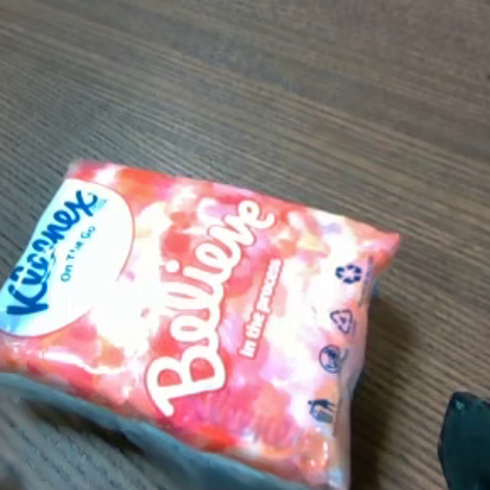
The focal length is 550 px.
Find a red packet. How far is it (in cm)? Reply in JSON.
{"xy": [176, 310], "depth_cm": 9.7}
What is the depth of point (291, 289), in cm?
9.7
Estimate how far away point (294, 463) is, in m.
0.08
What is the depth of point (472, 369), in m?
0.12
